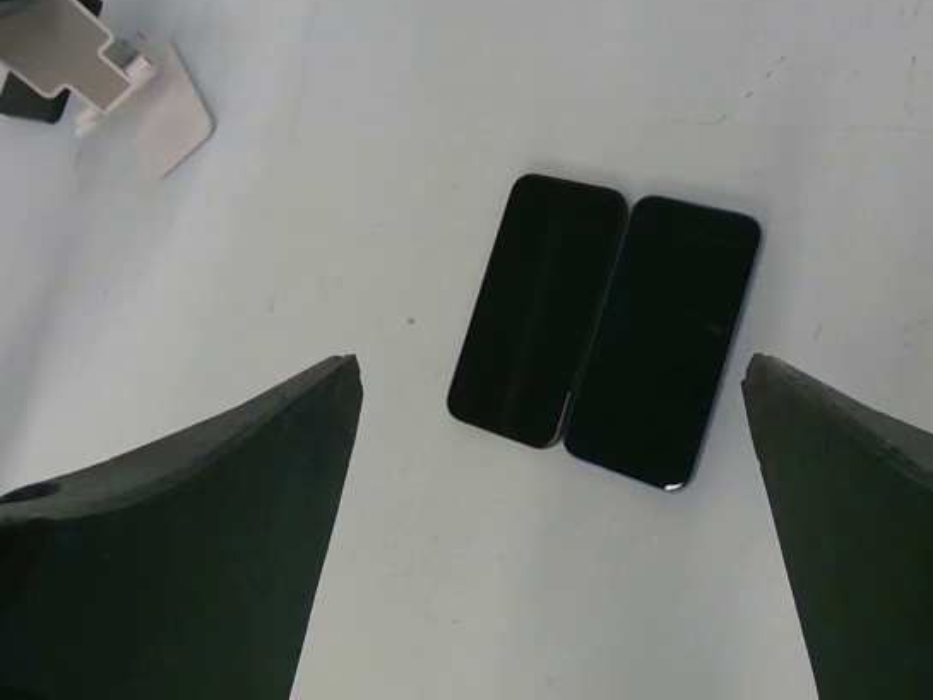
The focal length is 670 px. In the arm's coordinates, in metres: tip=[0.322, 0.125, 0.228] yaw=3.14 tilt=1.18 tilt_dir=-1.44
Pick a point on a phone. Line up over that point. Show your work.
Phone: pixel (647, 387)
Going straight down, the gripper lands at: (681, 430)
Error right in the image ≈ -0.016 m
Error up in the image ≈ 0.023 m
Image right, in the arm's axes = (cos(yaw), sin(yaw)) = (cos(3.14), sin(3.14)) = (-1.000, 0.002)
Image up, in the arm's axes = (-sin(yaw), cos(yaw)) = (-0.002, -1.000)
Move = error right × image right + error up × image up = -0.016 × (-1.000, 0.002) + 0.023 × (-0.002, -1.000) = (0.016, -0.023) m
Target = tip + move = (0.322, 0.125) + (0.016, -0.023) = (0.338, 0.102) m
Distance to move = √(0.016² + (-0.023)²) = 0.028 m
Already lined up (within 0.02 m)? 0.028 ≥ 0.02, so no
